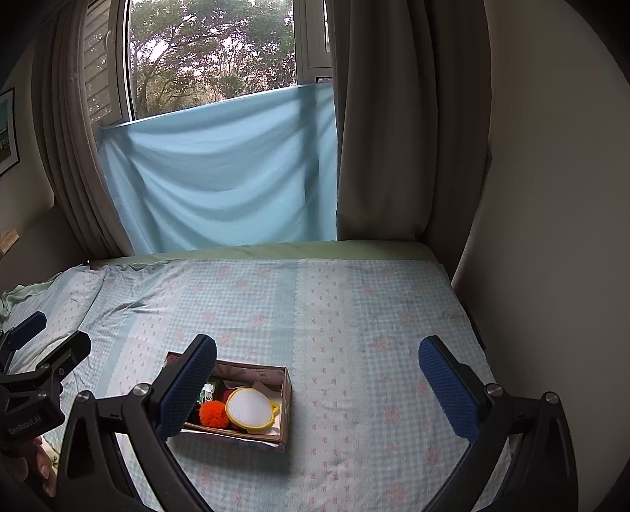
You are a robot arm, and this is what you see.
- the spot at pixel (311, 380)/the spot at pixel (224, 334) farther from lens: The spot at pixel (224, 334).
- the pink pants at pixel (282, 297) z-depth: Pink pants not found.
- 3D dist the box at pixel (286, 402) to the spot at pixel (201, 436): 248mm.
- depth of the spot at pixel (352, 165): 781mm.
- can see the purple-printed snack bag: No.
